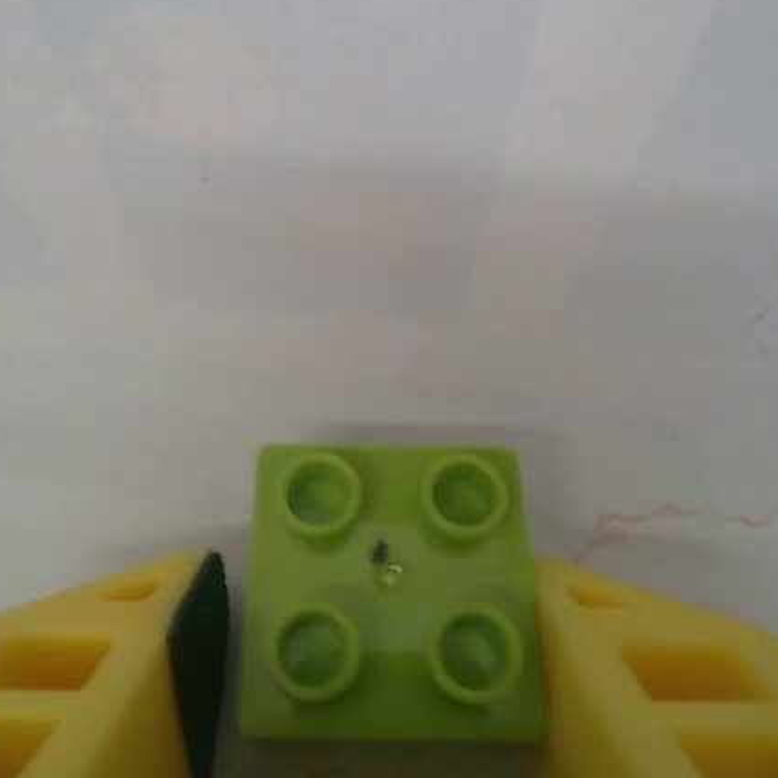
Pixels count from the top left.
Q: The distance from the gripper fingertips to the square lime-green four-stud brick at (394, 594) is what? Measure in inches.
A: 0.7
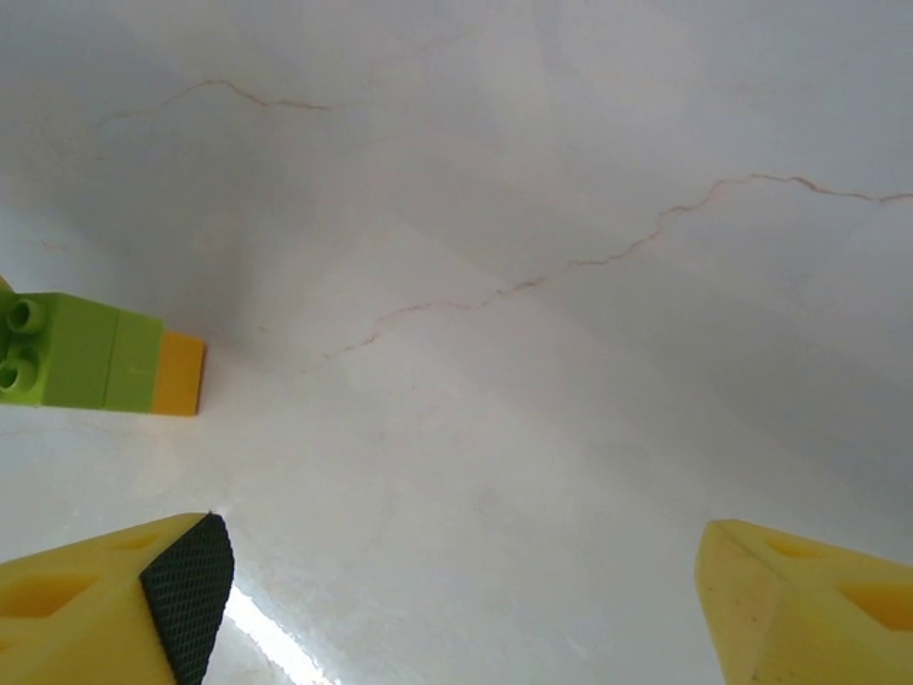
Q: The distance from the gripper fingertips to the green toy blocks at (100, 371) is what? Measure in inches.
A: 5.5
